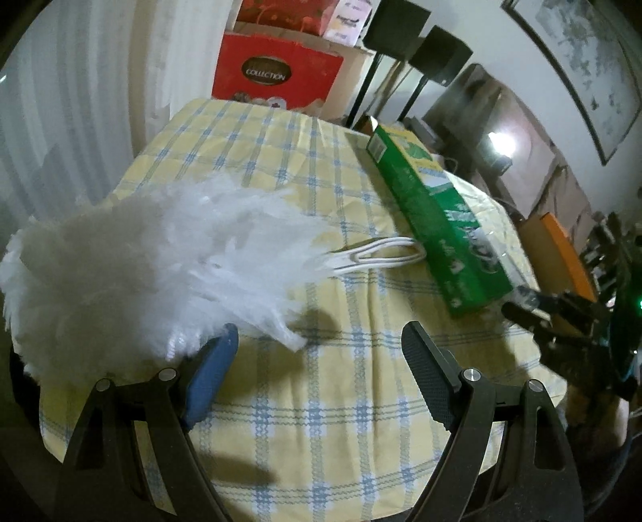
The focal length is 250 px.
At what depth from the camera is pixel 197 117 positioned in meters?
0.225

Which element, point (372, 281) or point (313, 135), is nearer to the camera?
point (372, 281)

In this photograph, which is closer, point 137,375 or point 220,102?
point 137,375

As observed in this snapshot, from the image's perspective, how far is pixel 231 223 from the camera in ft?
0.508

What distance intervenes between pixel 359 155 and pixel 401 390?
0.823ft

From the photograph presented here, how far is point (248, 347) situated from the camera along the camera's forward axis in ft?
0.405

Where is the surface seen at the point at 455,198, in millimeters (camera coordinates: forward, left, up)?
(217, -138, 60)

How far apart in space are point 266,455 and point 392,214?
0.734 feet

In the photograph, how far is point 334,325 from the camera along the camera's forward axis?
14.9 cm

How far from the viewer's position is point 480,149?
66.2 centimetres

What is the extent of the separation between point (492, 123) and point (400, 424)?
109.9 cm

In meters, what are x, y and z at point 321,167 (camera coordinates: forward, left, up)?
(0.237, -0.003, 0.091)

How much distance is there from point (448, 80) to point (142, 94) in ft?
3.289

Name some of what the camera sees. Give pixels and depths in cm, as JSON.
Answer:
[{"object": "white loop handle", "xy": [381, 257], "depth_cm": 19.6}, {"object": "fluffy white duster", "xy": [140, 261], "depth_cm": 11.2}, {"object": "yellow checked table", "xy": [321, 402], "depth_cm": 11.9}]

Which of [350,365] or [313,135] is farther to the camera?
[313,135]

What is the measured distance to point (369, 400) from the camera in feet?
0.419

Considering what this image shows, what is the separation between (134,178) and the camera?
0.156 metres

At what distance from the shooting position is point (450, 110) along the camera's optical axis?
87.8 centimetres
